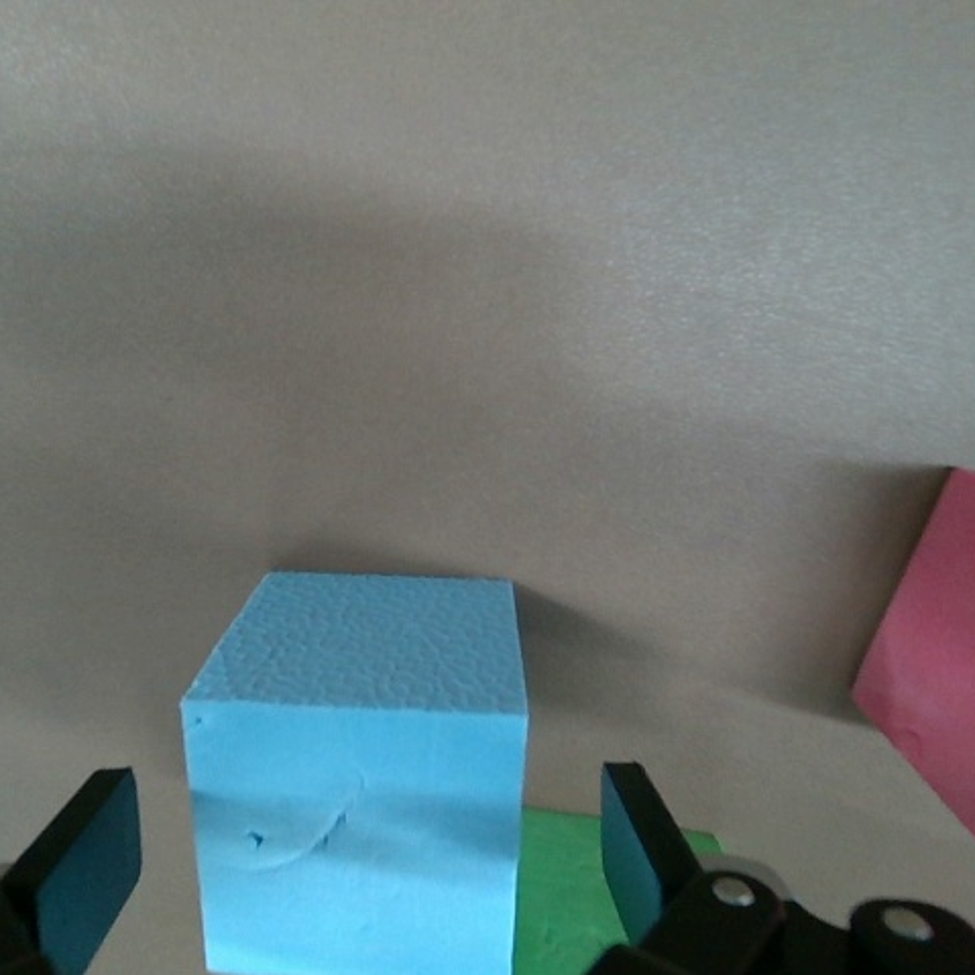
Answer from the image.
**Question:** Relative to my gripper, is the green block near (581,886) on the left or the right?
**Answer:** Right!

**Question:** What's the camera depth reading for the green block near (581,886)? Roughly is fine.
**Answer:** I'd say 18 cm.

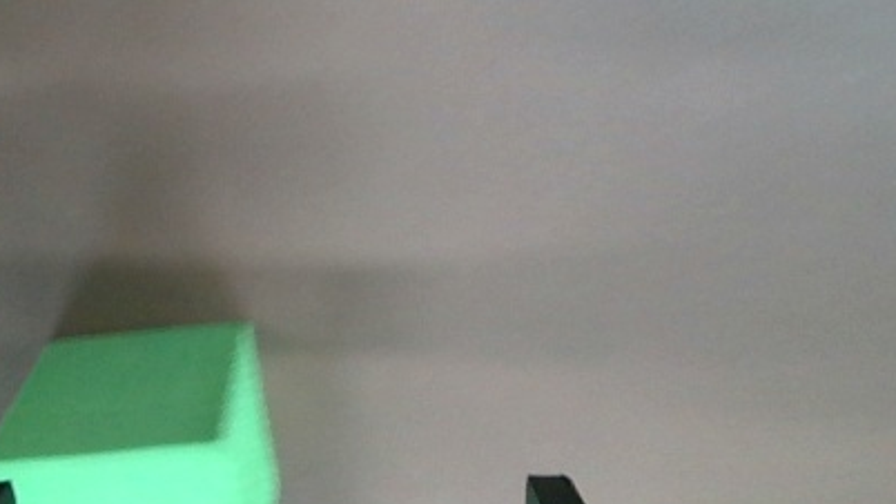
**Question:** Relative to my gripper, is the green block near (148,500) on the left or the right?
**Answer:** Left!

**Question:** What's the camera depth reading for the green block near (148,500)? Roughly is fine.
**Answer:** I'd say 21 cm.

